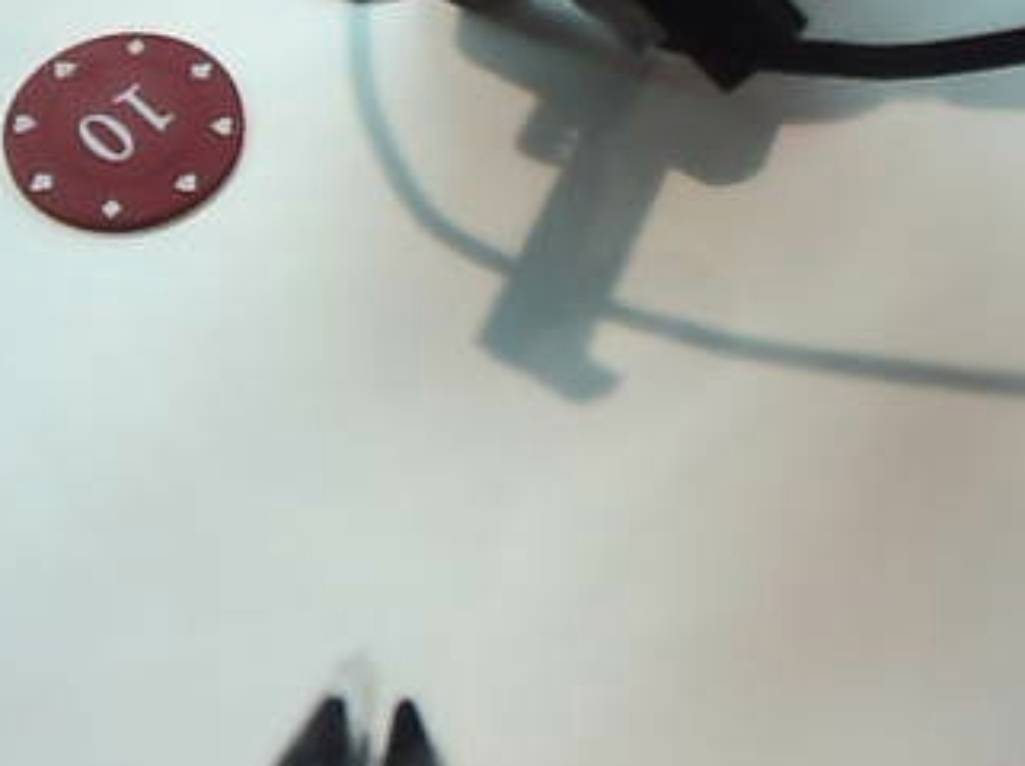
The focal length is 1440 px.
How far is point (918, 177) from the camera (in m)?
0.240
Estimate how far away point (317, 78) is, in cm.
24.7
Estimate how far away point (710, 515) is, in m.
0.207
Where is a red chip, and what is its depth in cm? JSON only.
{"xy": [126, 129], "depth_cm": 23.7}
